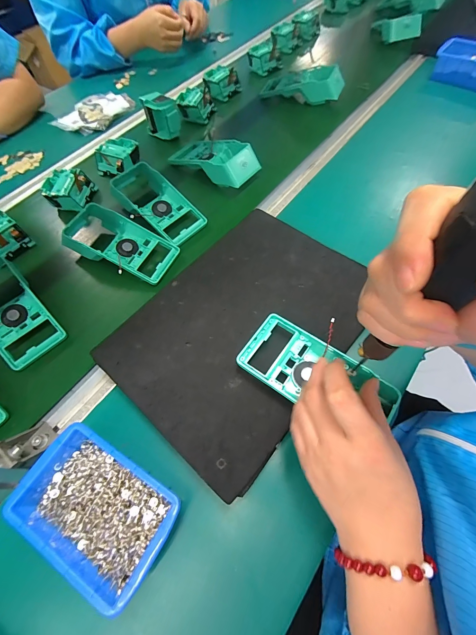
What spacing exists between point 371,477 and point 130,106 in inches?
34.84

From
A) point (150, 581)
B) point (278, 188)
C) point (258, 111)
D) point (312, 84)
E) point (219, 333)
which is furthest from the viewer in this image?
point (258, 111)

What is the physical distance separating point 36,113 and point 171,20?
1.361 ft

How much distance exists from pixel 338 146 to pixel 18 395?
716mm

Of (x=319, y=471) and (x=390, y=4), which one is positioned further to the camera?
(x=390, y=4)

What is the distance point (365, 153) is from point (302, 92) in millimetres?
233

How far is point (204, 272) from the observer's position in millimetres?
425

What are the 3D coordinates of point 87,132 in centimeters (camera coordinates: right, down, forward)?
(-34.9, -42.8, 67.0)

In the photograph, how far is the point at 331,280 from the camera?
40.6 centimetres

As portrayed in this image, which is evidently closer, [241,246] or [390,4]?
[241,246]

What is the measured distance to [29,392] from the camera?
377 mm

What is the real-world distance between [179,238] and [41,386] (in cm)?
30.1

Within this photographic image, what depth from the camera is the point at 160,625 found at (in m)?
0.251

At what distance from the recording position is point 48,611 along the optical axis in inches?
9.82

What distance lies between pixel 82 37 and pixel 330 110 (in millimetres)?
685

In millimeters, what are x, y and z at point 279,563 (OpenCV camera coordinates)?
(41, 245, 281)

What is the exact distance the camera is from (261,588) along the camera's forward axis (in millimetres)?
269

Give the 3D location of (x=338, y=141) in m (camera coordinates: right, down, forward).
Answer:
(0.213, -0.371, 0.621)

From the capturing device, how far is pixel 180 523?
0.965ft

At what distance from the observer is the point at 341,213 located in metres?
0.523

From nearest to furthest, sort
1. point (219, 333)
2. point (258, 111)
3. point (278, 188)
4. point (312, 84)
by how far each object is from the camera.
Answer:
point (219, 333) → point (278, 188) → point (312, 84) → point (258, 111)

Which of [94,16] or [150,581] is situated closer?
[150,581]

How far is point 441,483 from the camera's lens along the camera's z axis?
0.234 m
